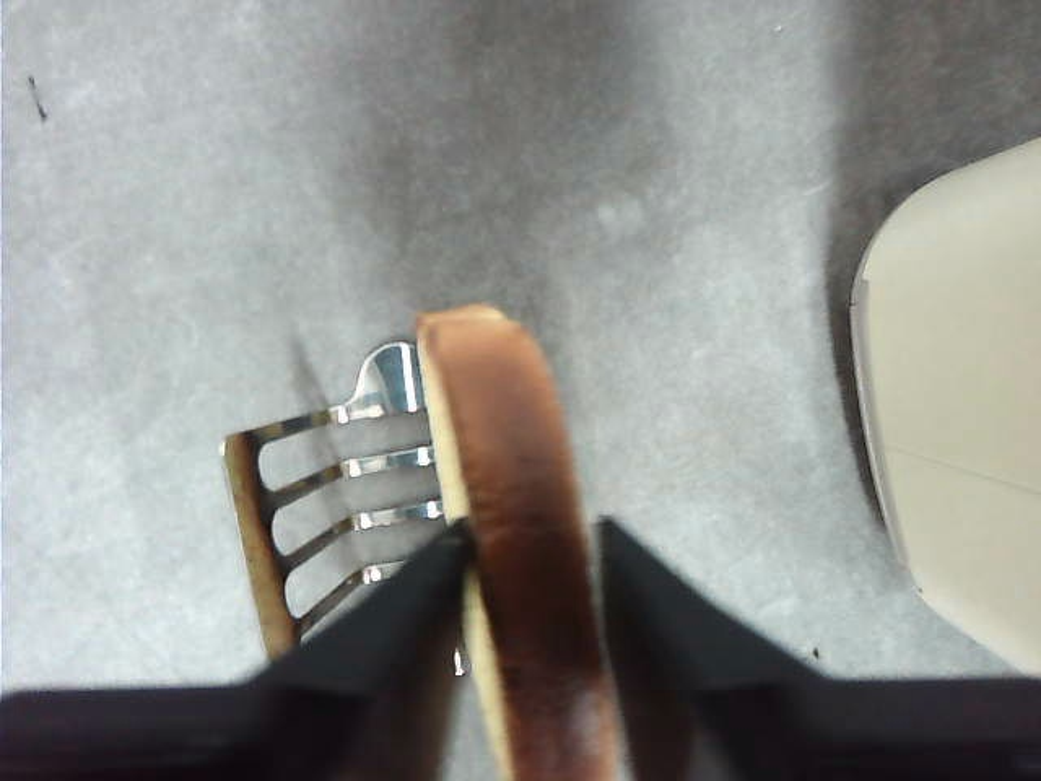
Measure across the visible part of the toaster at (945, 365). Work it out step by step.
Real size ≈ 13.8 cm
Opposite edges: (945, 174), (945, 619)
Size in the image = 619 - 174 = 445 px
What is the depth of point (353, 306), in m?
0.26
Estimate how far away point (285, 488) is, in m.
0.22
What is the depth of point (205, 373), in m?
0.26
